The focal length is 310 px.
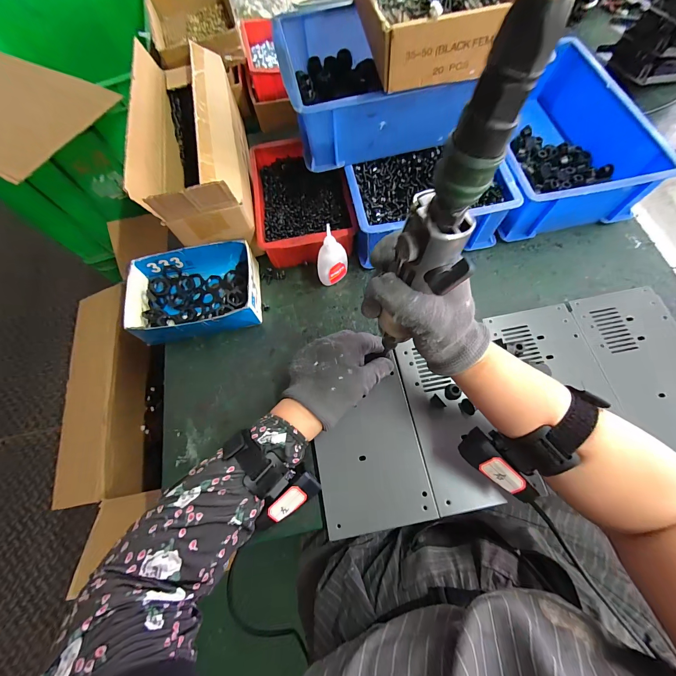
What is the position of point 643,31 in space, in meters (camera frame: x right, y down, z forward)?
(0.494, -0.496, 0.497)

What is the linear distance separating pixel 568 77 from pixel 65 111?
86.2 centimetres

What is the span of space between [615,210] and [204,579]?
65.4 centimetres

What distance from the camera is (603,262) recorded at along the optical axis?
0.43 metres

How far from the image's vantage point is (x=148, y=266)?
425mm

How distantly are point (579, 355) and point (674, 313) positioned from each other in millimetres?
148

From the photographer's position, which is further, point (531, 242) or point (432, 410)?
point (531, 242)

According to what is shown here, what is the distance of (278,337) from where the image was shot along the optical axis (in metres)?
0.41

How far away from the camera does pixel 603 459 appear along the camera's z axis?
0.23 metres

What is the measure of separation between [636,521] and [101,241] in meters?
1.25

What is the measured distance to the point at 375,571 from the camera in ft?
1.25

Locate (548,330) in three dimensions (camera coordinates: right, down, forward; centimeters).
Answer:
(26.4, -1.0, 38.5)

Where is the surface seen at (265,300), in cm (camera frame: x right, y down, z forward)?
(-10.3, -5.2, 43.5)

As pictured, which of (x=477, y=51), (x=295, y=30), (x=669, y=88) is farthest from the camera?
(x=669, y=88)

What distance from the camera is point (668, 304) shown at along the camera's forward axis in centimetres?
39.9

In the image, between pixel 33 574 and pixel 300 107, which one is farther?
pixel 33 574

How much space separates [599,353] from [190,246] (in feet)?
1.76

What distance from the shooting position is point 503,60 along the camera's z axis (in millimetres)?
112

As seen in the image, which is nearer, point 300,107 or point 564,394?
point 564,394

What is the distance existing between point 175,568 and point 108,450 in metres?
0.50

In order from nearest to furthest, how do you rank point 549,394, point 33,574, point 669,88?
point 549,394, point 669,88, point 33,574

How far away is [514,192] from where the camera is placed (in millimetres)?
376

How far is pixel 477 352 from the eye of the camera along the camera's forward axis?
0.24 meters
